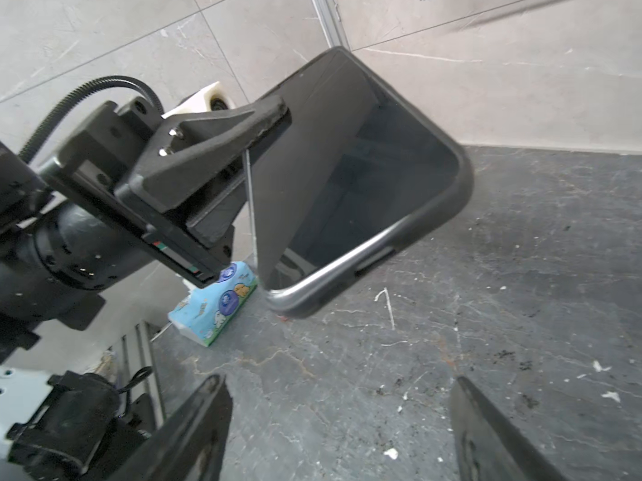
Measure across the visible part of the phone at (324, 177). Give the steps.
Real span ≈ 7.4 cm
Endpoints: (252, 228), (419, 112)
Span in pixels = √((419 - 252)² + (228 - 112)²) = 203 px
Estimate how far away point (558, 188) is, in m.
0.45
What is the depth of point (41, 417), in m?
0.31
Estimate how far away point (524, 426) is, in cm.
26.3
